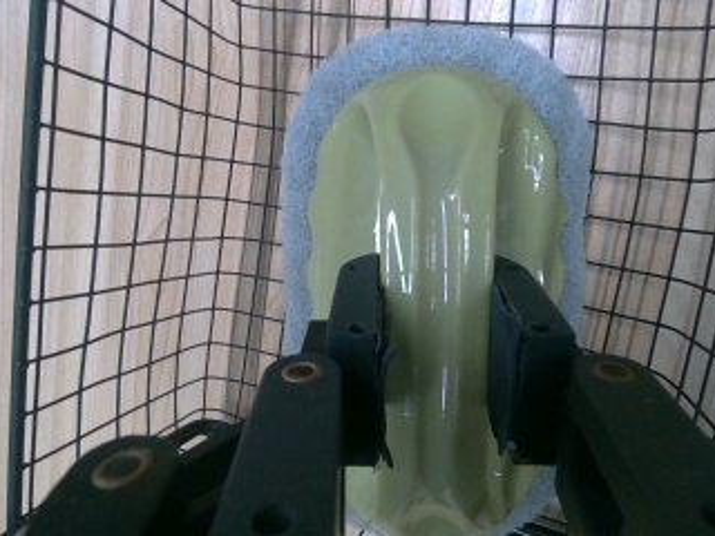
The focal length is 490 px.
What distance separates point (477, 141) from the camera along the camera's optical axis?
0.084 metres

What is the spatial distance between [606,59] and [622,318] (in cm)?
7.4

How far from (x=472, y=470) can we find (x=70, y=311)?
0.197m

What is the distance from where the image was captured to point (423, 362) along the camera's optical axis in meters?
0.087

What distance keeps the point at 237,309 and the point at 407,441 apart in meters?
0.109

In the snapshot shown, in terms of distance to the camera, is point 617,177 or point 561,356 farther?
point 617,177

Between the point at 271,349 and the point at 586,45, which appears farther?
the point at 271,349

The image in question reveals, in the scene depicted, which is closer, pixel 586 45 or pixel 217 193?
pixel 586 45

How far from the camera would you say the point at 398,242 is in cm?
8.8

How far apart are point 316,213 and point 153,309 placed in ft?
0.376

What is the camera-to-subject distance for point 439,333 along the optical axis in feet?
0.282

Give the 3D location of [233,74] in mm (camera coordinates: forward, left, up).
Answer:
(174, 44, 69)

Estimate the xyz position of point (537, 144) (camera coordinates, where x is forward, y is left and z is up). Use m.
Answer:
(0.094, -0.036, 0.025)

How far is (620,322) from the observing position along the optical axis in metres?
0.138

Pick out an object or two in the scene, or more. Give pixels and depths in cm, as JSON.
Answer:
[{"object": "pale green scrubber", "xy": [432, 168], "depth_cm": 8.6}]

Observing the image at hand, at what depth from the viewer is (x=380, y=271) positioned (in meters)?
0.090

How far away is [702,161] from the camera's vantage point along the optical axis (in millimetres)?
127

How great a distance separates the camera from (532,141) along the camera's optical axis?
0.094 m
